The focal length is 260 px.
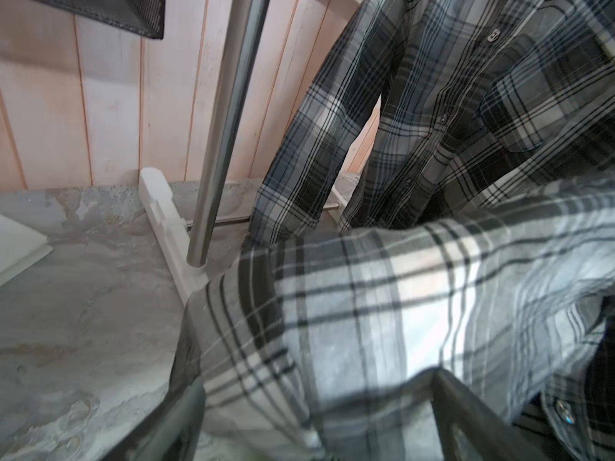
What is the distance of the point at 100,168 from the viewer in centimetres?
41.0

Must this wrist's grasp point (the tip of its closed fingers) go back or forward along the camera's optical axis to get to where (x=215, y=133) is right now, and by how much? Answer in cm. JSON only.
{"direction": "forward", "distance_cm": 12.6}

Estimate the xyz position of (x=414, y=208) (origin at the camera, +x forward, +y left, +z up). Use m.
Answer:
(0.402, -0.170, 0.032)

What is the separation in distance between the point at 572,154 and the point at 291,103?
455 millimetres

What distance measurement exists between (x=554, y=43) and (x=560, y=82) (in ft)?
0.129

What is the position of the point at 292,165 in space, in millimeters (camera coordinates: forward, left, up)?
(440, 25, 102)

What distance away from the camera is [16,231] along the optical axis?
0.308 m

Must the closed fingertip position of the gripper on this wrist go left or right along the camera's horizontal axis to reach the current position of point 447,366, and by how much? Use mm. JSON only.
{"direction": "right", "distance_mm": 45}

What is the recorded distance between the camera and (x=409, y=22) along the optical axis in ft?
1.150

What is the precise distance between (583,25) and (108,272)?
0.588 metres

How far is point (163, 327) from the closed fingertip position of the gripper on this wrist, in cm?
29.0

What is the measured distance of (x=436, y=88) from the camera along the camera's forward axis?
1.172ft

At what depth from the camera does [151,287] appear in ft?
1.123

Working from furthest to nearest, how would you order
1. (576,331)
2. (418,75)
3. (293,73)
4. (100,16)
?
1. (293,73)
2. (418,75)
3. (100,16)
4. (576,331)

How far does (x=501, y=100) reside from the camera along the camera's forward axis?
1.020 ft

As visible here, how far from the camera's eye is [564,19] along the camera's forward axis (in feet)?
0.828

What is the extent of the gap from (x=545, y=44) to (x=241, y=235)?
46.4 cm

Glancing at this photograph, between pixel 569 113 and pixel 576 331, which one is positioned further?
pixel 569 113

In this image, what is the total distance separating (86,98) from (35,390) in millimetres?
315

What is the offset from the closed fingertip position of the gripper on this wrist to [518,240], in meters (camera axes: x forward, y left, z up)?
(0.001, -0.077, 0.049)

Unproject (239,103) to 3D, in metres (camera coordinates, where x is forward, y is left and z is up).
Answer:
(0.207, 0.053, 0.093)

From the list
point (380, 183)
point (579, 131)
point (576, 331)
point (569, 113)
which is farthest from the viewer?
point (380, 183)

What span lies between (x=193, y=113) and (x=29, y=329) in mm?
335

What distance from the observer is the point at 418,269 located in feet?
0.289

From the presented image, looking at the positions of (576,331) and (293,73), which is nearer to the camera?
(576,331)

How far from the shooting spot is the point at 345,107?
0.404 meters
